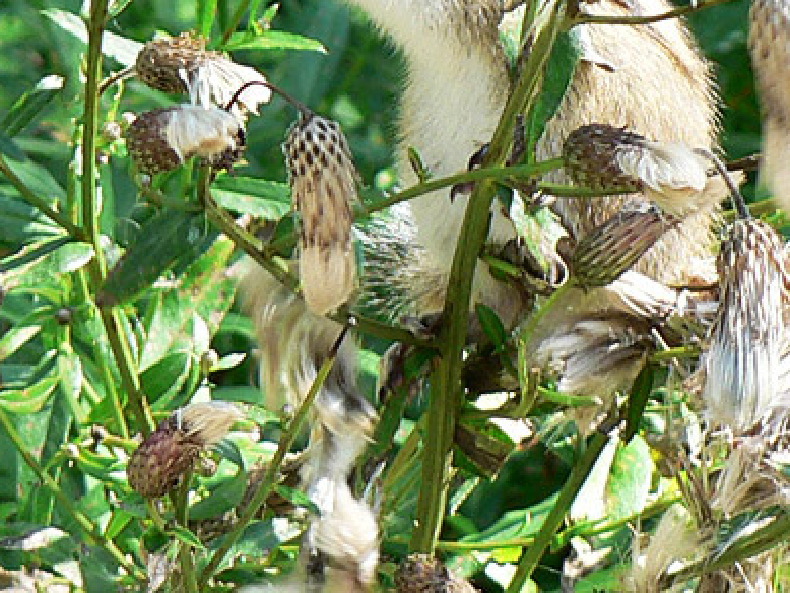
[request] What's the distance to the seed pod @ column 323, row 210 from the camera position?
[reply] roughly 362 mm
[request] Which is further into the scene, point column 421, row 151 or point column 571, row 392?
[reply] point column 421, row 151
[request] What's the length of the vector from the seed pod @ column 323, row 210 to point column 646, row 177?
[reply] roughly 40 mm
